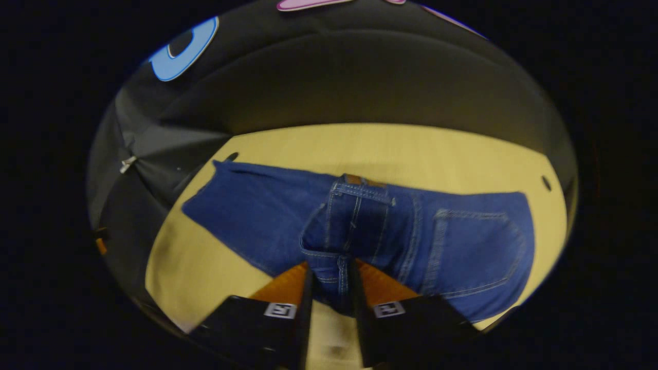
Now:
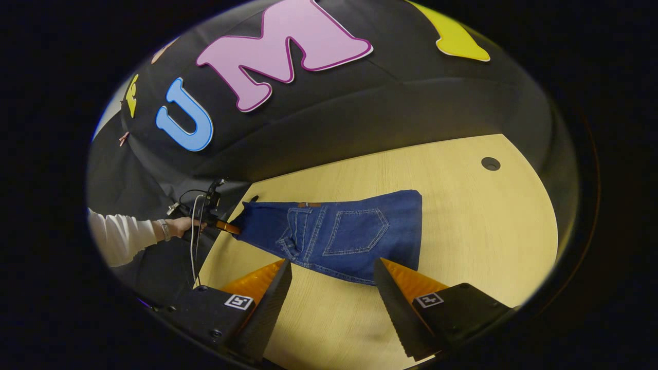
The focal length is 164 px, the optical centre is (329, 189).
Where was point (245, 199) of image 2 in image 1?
[218, 156]
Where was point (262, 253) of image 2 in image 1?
[242, 265]
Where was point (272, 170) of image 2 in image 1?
[273, 115]
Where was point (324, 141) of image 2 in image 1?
[396, 81]
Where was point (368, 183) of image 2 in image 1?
[454, 166]
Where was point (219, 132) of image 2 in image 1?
[215, 40]
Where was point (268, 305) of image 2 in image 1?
on the gripper
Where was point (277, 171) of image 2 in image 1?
[282, 119]
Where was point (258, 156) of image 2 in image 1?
[260, 86]
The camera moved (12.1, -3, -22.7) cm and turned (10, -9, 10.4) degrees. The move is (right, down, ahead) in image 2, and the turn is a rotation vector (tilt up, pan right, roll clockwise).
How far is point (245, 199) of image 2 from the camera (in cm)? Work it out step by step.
In image 1: (218, 156)
Lens distortion: too large to triangulate
Depth ≈ 72.2 cm
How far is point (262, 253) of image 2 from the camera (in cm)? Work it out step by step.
In image 1: (242, 265)
Lens distortion: too large to triangulate
Depth ≈ 40.5 cm
